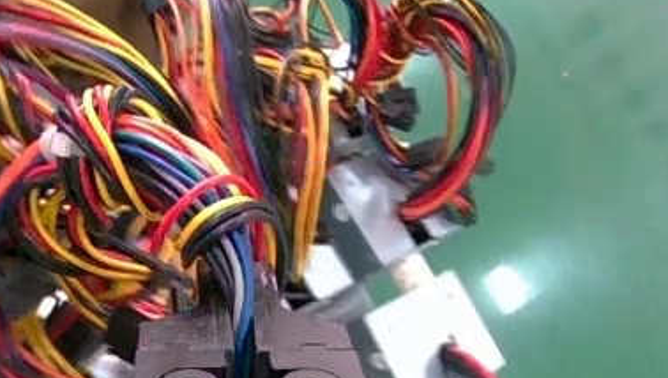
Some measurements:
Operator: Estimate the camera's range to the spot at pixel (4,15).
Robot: About 0.301 m
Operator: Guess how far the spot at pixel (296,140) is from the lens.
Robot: About 0.349 m
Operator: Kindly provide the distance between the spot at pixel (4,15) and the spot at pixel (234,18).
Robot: About 0.097 m
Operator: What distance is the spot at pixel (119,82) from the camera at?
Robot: About 0.319 m
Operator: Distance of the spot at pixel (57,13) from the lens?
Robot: About 0.309 m
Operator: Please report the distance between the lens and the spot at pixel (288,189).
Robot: About 0.346 m
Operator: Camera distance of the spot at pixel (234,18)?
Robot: About 0.342 m
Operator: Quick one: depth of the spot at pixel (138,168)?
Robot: About 0.145 m
